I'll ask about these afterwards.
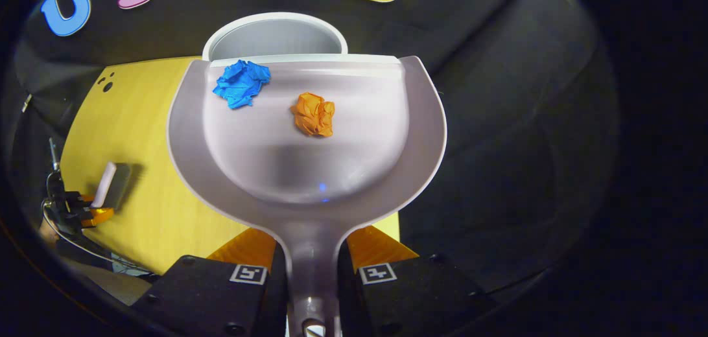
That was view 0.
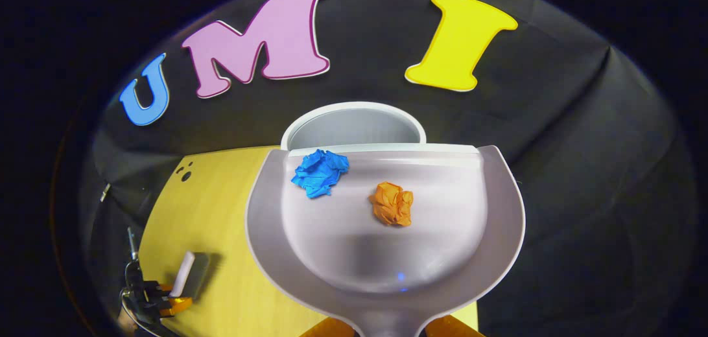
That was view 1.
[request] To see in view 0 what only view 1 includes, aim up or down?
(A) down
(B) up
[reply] (B) up
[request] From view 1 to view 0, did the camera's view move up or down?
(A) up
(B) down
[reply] (B) down
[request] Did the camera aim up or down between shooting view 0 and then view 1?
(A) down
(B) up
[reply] (B) up
